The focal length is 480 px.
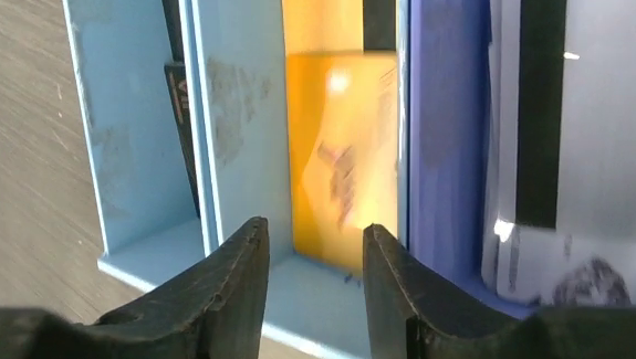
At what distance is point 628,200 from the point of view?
142 mm

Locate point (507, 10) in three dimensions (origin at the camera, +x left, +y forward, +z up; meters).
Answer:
(-0.058, 0.144, 0.052)

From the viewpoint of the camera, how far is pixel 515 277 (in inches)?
6.61

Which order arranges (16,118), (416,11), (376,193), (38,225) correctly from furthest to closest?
(38,225) > (16,118) > (376,193) > (416,11)

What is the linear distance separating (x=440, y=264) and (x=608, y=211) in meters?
0.054

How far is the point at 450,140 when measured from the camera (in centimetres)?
14.4

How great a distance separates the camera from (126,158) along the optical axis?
8.73 inches

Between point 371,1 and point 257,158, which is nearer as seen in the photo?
point 371,1

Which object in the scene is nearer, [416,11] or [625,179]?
[416,11]

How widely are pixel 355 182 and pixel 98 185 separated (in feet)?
0.377

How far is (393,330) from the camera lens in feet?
0.276

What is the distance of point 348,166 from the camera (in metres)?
0.188

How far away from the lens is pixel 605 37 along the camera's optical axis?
133 mm

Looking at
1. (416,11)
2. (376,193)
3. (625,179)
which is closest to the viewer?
(416,11)

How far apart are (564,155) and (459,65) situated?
0.144ft

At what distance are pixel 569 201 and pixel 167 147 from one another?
0.588 ft

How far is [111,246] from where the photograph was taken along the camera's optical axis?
222 millimetres

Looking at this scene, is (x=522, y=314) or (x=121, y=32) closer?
(x=522, y=314)

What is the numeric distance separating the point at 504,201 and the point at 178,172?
0.160 metres

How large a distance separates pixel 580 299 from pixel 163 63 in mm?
201

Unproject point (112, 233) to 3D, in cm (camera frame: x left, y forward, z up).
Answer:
(9.5, 22.2, -2.5)

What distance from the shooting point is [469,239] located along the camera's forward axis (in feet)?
0.565

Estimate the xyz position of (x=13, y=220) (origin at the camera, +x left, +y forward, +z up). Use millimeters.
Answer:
(277, 436, -37)
